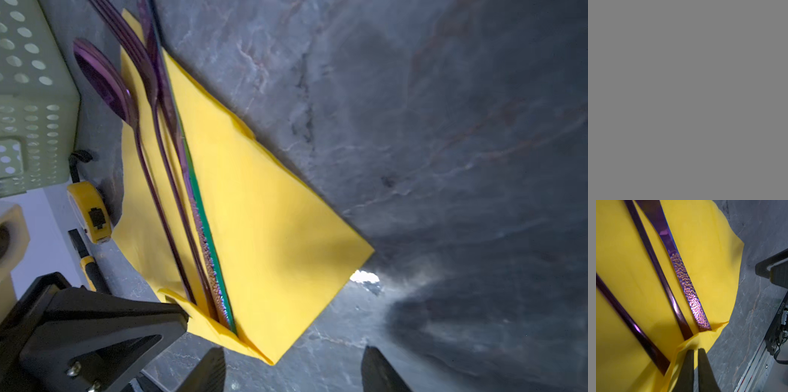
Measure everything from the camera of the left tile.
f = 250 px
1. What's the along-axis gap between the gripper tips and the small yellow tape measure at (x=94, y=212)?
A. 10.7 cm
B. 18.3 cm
B
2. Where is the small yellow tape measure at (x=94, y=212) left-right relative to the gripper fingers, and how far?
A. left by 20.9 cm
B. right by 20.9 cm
A
